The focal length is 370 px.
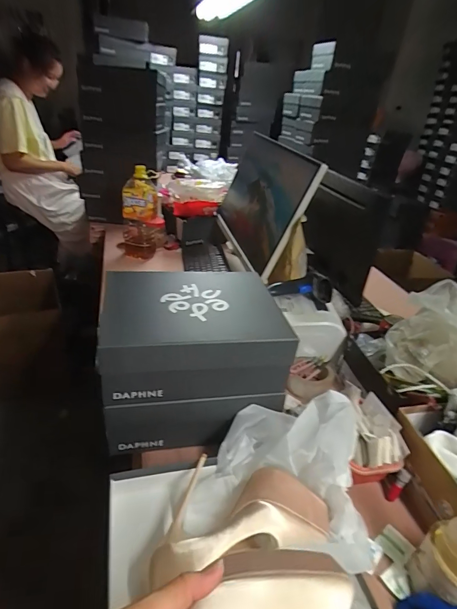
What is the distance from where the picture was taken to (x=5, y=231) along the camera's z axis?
227.0 cm

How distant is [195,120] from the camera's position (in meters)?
2.531

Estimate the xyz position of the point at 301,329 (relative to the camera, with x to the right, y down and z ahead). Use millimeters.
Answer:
(162, 56, 826)

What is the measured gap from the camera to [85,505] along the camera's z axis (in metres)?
1.389

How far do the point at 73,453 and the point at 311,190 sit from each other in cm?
131.6

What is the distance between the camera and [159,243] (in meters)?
1.418

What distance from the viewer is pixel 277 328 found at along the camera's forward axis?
0.588 m

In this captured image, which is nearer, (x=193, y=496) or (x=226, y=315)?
(x=193, y=496)

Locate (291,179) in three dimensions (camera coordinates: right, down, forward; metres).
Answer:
(0.171, -0.339, 1.007)

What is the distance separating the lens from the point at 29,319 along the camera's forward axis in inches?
59.30

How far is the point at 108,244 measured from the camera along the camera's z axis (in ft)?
4.639

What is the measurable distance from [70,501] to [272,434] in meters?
1.177

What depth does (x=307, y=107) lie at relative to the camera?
1840 millimetres

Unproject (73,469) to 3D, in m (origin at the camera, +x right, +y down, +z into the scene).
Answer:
(-0.601, 0.642, 1.445)

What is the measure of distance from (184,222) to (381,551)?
1.151 meters

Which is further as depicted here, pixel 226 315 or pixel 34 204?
pixel 34 204

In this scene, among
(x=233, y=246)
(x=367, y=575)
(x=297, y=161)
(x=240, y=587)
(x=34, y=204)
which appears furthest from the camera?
(x=34, y=204)

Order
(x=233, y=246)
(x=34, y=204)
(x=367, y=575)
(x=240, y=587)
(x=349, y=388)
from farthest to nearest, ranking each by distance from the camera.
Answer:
(x=34, y=204) → (x=233, y=246) → (x=349, y=388) → (x=367, y=575) → (x=240, y=587)

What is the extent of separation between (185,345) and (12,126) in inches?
58.00

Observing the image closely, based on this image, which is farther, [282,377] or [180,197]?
[180,197]

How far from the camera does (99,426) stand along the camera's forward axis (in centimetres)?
152.2

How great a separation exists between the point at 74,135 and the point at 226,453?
1.781m

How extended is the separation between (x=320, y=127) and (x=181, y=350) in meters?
1.531
